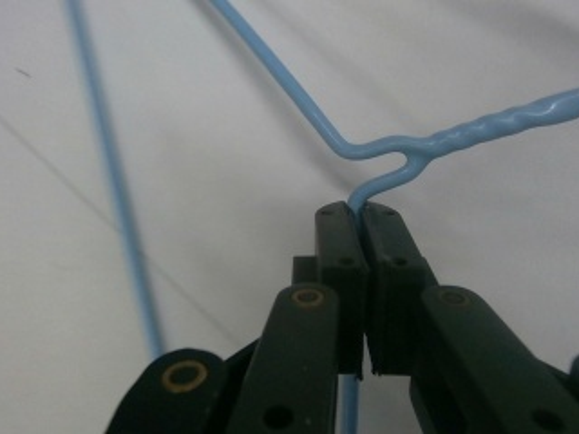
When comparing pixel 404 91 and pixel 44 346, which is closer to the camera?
pixel 404 91

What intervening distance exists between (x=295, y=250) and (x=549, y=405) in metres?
0.096

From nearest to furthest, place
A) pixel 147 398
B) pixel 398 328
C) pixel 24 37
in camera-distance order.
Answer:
pixel 147 398, pixel 398 328, pixel 24 37

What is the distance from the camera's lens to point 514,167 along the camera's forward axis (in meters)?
0.117

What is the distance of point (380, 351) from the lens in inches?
3.11

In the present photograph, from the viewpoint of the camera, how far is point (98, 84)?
16.3 centimetres

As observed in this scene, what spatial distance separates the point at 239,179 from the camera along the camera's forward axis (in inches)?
5.64

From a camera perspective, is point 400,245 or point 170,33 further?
point 170,33

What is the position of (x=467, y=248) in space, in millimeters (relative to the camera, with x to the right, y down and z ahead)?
(56, 10, 120)

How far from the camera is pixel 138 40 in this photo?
0.159 metres

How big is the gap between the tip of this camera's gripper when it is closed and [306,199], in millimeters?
29

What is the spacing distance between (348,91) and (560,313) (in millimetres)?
96

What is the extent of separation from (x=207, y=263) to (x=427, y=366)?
0.310 feet

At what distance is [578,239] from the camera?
111 millimetres

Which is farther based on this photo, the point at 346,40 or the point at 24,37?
the point at 24,37

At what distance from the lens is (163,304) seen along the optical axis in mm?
150

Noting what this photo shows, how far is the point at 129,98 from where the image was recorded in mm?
159

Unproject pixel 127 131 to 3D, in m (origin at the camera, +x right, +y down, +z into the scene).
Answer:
(-0.063, -0.034, 0.158)

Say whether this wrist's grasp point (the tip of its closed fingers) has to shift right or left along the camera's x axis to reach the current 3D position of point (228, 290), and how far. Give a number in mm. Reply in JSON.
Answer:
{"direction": "left", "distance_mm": 38}

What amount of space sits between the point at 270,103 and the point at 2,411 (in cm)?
16.6

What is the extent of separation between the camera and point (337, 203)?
13.1cm

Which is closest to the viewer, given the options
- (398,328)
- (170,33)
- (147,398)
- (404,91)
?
(147,398)

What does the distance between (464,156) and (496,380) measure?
8.7 centimetres

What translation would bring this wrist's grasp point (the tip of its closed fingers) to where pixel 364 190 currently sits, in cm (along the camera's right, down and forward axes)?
(0.8, -1.5, 1.7)

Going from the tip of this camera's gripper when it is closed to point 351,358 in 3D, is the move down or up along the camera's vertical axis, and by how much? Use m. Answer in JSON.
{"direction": "down", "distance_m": 0.023}

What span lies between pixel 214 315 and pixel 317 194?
57mm

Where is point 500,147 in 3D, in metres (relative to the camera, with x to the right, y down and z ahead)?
(0.066, -0.022, 0.118)
